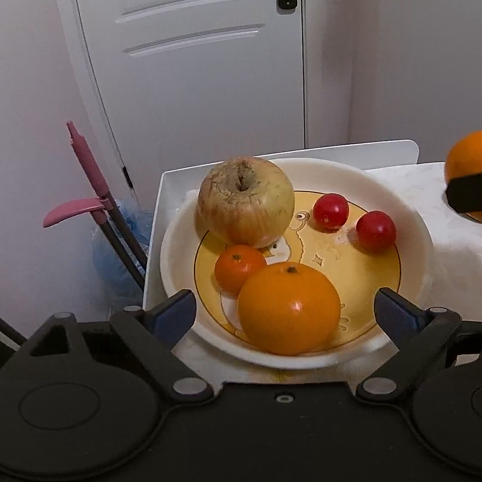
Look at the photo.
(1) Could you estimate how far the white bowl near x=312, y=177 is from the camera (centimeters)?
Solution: 30.3 cm
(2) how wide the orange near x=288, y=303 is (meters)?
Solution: 0.058 m
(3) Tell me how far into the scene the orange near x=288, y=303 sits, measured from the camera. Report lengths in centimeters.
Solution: 16.5 cm
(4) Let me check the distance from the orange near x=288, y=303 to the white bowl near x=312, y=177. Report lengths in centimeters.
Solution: 16.3 cm
